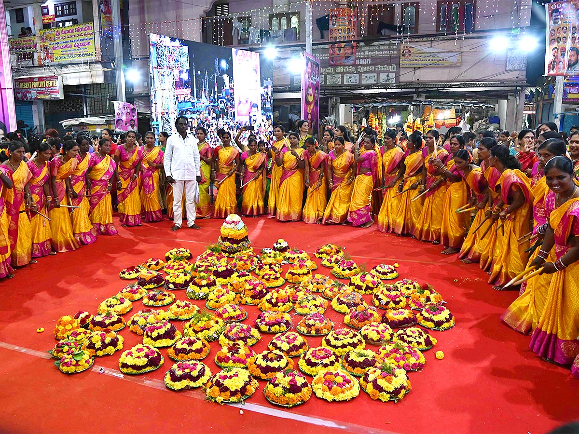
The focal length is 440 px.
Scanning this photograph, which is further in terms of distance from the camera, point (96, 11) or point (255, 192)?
point (96, 11)

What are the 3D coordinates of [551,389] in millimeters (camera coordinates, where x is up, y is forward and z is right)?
(-1264, 3205, 1918)

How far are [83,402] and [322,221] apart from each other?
6.12m

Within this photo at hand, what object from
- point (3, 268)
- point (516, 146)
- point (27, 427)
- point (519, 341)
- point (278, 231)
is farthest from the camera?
point (278, 231)

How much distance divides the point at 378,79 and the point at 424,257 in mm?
14064

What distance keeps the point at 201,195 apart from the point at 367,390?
6.68 metres

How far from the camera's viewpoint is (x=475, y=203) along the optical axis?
6.21 metres

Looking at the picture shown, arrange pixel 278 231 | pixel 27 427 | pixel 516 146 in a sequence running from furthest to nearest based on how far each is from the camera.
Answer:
pixel 278 231
pixel 516 146
pixel 27 427

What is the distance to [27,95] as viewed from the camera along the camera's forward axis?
869 inches

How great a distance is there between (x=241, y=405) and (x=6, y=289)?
371 cm

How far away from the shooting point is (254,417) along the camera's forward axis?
9.68 feet

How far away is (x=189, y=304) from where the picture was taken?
178 inches

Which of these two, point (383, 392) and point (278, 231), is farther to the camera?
point (278, 231)

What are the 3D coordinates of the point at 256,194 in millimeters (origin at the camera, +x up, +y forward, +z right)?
(479, 9336, -695)

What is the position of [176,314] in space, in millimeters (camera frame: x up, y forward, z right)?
(-969, 4359, -1123)

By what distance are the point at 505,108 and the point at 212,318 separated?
17.5m

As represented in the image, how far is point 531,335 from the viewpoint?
3.98m

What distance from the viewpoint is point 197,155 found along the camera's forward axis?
809 cm

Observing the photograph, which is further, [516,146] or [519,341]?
[516,146]

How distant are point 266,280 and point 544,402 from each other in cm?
310

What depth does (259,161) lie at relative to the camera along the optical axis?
9.17m

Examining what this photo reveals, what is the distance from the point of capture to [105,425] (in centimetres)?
286

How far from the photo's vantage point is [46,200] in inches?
251
